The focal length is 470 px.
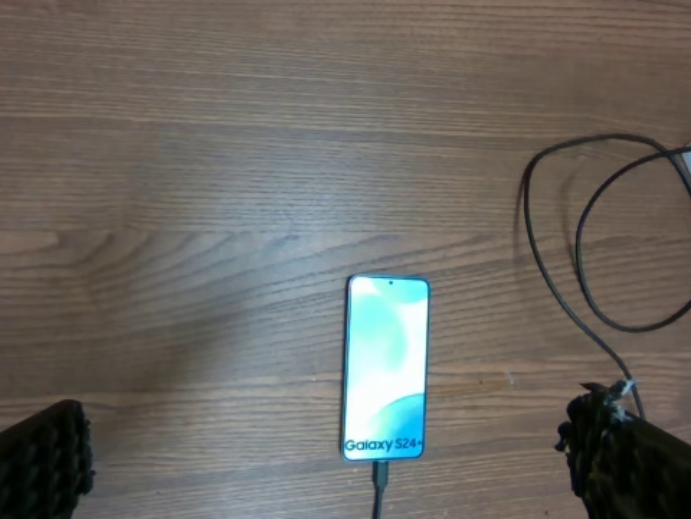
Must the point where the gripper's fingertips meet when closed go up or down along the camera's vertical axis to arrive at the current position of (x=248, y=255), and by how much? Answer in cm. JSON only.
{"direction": "up", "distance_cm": 3.7}

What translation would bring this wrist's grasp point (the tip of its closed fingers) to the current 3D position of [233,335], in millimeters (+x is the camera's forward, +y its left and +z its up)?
(283, 85, -28)

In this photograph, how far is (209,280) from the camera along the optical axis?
14.71 inches

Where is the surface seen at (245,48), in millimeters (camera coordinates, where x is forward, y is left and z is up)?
(392, 85, 179)

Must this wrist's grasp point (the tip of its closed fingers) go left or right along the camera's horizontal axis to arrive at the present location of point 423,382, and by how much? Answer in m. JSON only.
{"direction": "right", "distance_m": 0.075}

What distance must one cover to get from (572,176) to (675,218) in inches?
5.48

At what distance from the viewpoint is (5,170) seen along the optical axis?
13.08 inches

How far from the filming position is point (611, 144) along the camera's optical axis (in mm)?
502

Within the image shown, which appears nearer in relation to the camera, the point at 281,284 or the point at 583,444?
the point at 583,444

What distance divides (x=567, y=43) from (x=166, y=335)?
48.1 centimetres

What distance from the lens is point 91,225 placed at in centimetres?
34.9

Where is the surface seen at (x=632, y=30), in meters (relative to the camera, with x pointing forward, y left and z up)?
(0.518, -0.307, 0.245)

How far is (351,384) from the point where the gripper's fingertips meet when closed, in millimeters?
313

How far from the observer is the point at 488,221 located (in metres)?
0.454

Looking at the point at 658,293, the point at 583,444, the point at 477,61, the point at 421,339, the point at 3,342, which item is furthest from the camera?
the point at 658,293

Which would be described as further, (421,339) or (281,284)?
(421,339)

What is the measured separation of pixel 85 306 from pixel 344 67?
29.5 cm

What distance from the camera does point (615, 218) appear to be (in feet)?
1.639

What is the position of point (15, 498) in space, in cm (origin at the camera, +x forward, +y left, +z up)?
(6.9, 5.1, -3.7)

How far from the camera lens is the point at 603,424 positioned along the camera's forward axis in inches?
3.43

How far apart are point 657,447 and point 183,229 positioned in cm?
34.8

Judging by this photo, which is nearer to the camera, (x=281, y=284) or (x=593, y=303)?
(x=281, y=284)

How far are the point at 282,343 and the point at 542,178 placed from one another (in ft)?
0.988

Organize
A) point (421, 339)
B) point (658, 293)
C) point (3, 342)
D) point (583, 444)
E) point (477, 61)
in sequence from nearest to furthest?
point (583, 444)
point (3, 342)
point (421, 339)
point (477, 61)
point (658, 293)

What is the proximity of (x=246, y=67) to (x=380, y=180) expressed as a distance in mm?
151

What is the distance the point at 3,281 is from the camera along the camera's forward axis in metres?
0.329

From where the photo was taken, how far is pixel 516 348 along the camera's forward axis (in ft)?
1.499
